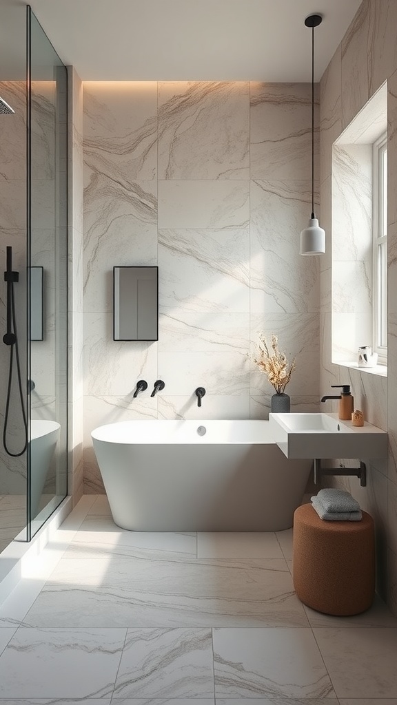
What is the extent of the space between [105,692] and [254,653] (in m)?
0.61

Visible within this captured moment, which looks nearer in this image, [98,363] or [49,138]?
[49,138]

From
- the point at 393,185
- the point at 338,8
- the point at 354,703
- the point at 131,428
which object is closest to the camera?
the point at 354,703

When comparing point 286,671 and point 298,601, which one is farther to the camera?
point 298,601

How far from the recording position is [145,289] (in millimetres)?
4215

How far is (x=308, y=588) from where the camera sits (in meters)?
2.60

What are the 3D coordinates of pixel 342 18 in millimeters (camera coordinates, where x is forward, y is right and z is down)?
(3277, 841, -1954)

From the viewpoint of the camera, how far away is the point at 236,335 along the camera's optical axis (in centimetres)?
427

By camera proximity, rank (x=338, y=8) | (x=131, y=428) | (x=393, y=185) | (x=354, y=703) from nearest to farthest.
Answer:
(x=354, y=703) < (x=393, y=185) < (x=338, y=8) < (x=131, y=428)

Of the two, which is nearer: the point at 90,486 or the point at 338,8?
the point at 338,8

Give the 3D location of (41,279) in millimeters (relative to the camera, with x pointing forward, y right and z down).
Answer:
(3324, -931, -432)

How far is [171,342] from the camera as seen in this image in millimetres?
4262

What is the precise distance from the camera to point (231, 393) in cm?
427

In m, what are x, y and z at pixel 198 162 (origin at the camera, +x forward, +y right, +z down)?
(4.23, 0.00, -1.44)

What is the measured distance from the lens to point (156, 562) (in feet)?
10.2

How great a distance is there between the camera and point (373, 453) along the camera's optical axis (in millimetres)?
2693

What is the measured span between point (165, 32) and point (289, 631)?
11.1ft

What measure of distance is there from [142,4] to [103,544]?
3.14 metres

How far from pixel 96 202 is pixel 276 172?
1.37 meters

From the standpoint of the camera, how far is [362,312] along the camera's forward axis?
373cm

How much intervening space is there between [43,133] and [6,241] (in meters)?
1.06

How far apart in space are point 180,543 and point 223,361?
1.43 m

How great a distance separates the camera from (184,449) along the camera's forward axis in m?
3.41
